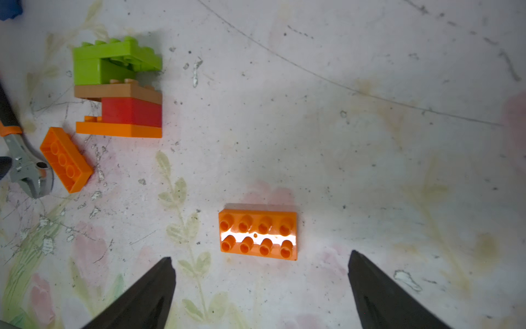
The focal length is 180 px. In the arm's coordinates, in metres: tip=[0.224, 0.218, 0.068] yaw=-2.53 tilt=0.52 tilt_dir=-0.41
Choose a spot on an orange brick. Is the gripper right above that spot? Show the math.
Orange brick: pixel (254, 233)
Where the gripper would land: (278, 233)
Gap right in the picture ≈ -0.020 m
Gap up in the picture ≈ -0.003 m
Picture right, in the arm's axes = (cos(yaw), sin(yaw)) = (cos(-2.53), sin(-2.53)) = (-0.819, -0.574)
Picture up, in the arm's axes = (-sin(yaw), cos(yaw)) = (0.574, -0.819)
Move = gap right × picture right + gap up × picture up = -0.020 × (-0.819, -0.574) + (-0.003) × (0.574, -0.819) = (0.015, 0.014) m
Goal = tip + move = (0.224, 0.218) + (0.015, 0.014) = (0.239, 0.232) m
Distance to move = √(0.015² + 0.014²) = 0.021 m
Lined up (within 0.02 m)? 0.021 ≥ 0.02, so no
